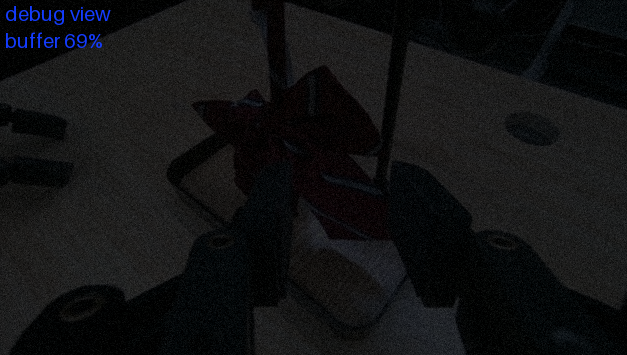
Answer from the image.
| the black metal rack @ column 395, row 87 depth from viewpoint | 17.7 centimetres |
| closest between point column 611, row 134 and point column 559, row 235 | Point column 559, row 235 |
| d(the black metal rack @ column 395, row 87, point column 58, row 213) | 29.0 centimetres |
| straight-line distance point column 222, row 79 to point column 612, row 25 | 147.6 centimetres |
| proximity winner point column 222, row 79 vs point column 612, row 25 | Point column 222, row 79 |
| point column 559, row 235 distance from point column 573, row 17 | 139.6 centimetres |
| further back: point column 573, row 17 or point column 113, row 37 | Point column 573, row 17 |
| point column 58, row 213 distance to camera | 27.7 centimetres |
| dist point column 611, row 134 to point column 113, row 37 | 62.2 centimetres |
